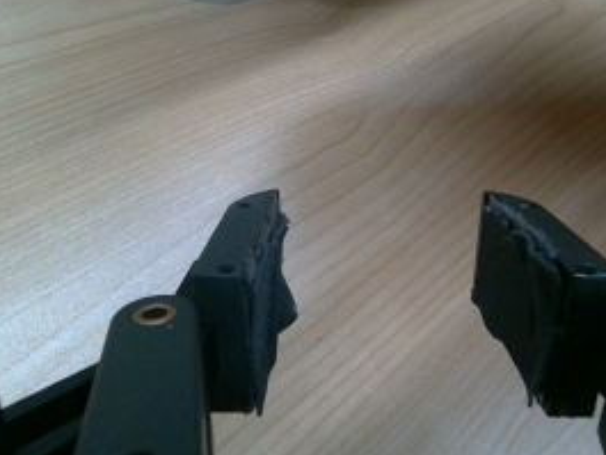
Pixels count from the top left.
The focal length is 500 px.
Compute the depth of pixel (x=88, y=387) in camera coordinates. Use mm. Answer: Approx. 72 mm
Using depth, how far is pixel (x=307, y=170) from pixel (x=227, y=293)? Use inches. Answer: Approx. 4.5 in
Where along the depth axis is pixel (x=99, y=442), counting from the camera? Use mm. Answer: Approx. 52 mm
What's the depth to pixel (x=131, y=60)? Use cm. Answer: Approx. 18.5 cm
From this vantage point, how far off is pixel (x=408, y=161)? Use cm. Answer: Approx. 19.9 cm
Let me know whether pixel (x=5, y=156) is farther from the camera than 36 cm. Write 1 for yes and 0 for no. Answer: 0
